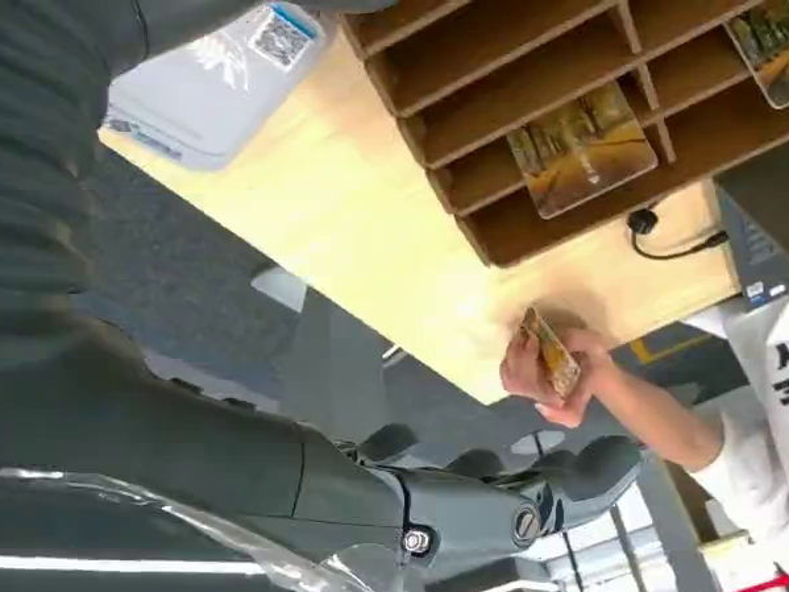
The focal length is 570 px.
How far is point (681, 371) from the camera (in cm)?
273.6
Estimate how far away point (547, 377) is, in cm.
57.0
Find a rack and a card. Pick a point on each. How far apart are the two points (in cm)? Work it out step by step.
Rack: at (477, 62), depth ~ 23.5 cm
Card: at (581, 150), depth ~ 25.3 cm
Offset across the image ~ 5.6 cm
Depth offset = 25.3 - 23.5 = 1.8 cm
Straight-line distance = sqrt(offset across the image**2 + depth offset**2) = sqrt(5.6**2 + 1.8**2) = 5.9 cm
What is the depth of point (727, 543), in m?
2.27
